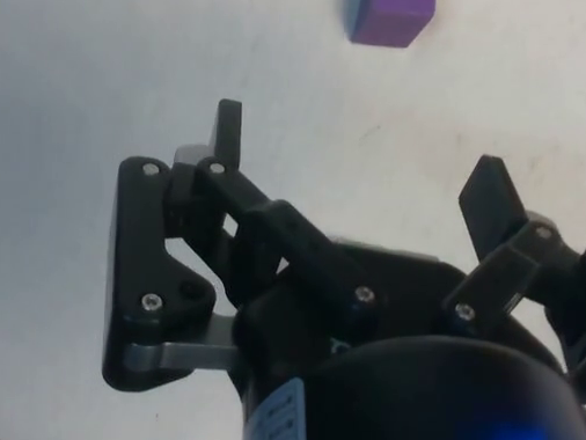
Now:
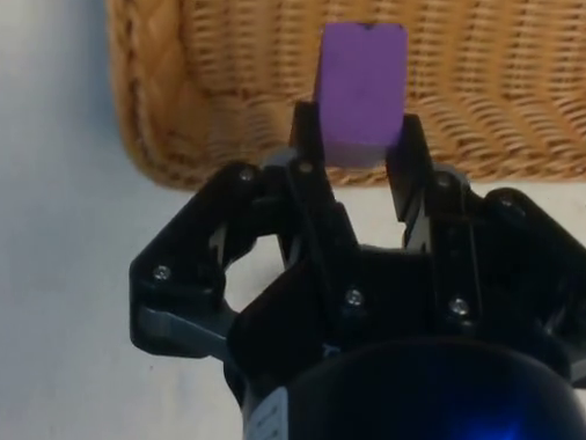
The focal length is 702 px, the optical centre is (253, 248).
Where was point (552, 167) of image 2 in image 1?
out of view
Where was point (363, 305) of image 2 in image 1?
moved
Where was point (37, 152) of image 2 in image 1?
out of view
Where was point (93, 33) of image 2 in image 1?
out of view
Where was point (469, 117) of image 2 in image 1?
out of view
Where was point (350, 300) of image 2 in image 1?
moved
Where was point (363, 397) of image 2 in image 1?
on the gripper
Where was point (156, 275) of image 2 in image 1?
moved
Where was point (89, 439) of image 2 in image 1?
[276, 49]
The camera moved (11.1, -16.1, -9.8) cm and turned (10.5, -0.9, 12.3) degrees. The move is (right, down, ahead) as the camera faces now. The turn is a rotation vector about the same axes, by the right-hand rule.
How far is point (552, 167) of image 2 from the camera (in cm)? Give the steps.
In image 1: out of view, so can't triangulate
Estimated depth ~ 35.4 cm
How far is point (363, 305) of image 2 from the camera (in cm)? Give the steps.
In image 1: it moved, so can't triangulate
Estimated depth ~ 13.5 cm
